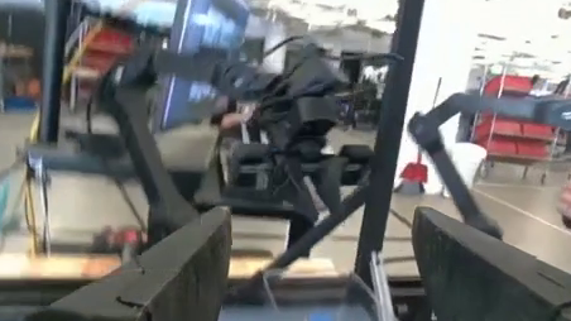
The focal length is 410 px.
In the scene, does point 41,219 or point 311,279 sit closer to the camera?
point 311,279

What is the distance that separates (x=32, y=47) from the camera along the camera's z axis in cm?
466.9

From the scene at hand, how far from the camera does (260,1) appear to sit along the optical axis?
4.72 metres

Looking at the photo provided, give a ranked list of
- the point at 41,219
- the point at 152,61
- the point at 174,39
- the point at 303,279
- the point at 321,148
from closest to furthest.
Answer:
the point at 321,148, the point at 152,61, the point at 303,279, the point at 174,39, the point at 41,219

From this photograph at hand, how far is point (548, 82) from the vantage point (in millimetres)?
4716

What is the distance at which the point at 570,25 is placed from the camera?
444.2 cm

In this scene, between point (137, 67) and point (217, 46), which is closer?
point (137, 67)

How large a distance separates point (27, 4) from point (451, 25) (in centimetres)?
454.2

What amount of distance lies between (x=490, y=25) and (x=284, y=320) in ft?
15.87

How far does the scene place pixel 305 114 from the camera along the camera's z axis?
514mm

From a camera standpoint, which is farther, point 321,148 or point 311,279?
point 311,279

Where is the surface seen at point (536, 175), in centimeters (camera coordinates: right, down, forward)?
(309.4, 17.9, 501.6)

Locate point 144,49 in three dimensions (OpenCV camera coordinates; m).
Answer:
(-0.222, -0.174, 0.640)

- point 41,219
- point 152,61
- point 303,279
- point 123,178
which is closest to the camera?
point 152,61

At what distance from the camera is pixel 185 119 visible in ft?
3.36

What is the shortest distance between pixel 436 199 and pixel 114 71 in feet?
13.88

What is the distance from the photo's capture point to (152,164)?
2.188 ft

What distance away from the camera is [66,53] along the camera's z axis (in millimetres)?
1051

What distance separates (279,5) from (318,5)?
45.8 centimetres

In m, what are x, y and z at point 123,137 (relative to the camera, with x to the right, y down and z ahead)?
(-0.267, -0.039, 0.671)

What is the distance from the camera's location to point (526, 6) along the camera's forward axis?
4.42 m

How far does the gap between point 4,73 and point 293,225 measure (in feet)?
16.50

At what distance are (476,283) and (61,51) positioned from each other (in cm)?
113.0
